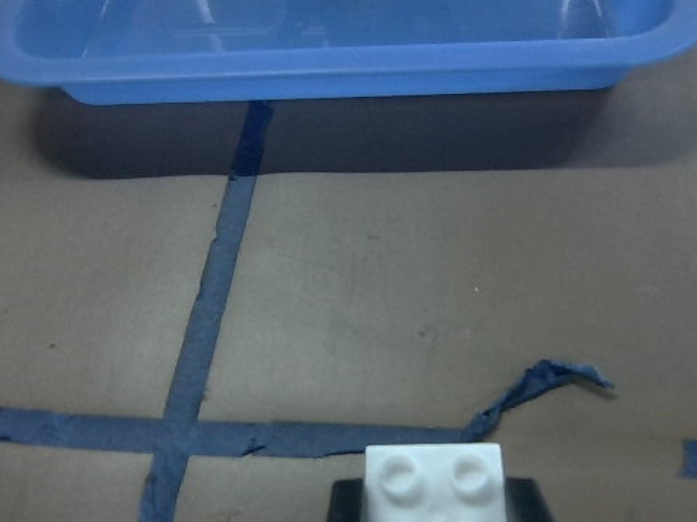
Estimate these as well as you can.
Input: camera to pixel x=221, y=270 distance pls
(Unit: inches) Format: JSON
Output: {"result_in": 8.5}
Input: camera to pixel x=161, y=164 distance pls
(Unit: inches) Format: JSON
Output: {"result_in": 9.7}
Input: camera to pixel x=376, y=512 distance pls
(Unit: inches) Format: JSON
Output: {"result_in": 5.7}
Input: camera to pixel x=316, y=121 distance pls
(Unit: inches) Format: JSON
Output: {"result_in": 9.9}
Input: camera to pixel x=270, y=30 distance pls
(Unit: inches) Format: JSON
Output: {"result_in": 11.2}
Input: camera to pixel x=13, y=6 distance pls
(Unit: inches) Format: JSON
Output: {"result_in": 10.2}
